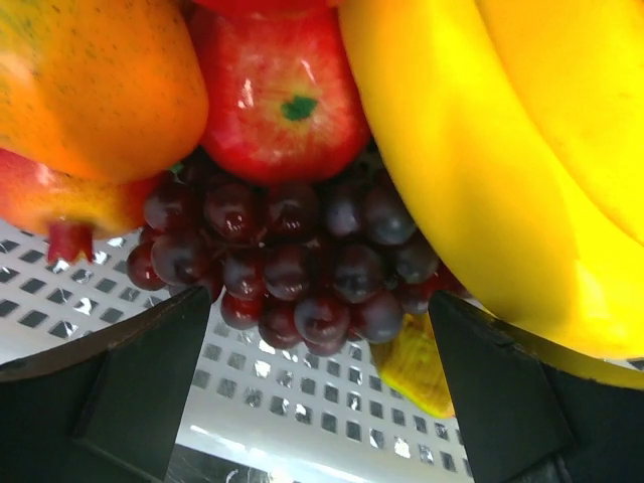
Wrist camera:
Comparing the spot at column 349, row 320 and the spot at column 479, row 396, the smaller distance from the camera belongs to the spot at column 479, row 396.
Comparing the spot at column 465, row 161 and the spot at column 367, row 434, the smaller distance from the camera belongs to the spot at column 465, row 161.
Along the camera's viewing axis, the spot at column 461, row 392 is 114 millimeters out.
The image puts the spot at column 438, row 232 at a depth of 115 millimeters.
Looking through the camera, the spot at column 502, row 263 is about 107 millimeters away.
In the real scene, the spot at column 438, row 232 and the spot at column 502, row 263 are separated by 19 millimeters, point to point.
